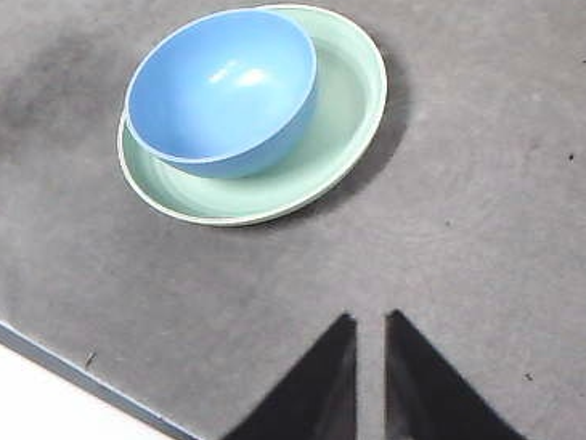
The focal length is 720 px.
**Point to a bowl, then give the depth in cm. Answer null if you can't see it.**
column 220, row 92, 54.3 centimeters

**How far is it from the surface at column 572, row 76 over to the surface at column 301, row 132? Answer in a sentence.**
The segment joining the surface at column 572, row 76 and the surface at column 301, row 132 has a length of 19.2 centimeters.

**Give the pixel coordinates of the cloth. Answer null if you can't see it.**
null

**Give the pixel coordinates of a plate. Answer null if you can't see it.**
column 350, row 95

